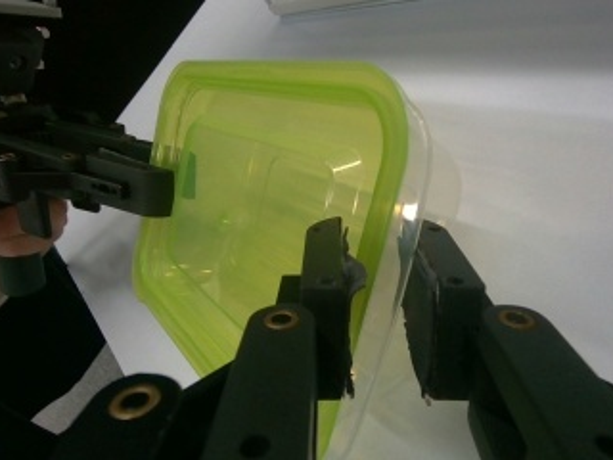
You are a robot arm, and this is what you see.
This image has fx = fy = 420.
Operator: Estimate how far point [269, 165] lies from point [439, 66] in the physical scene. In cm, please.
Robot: Around 10.4 centimeters
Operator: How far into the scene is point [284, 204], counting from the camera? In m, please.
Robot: Around 0.175 meters
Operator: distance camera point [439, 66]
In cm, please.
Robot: Around 20.6 centimeters
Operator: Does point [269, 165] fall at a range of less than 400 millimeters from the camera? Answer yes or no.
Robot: Yes
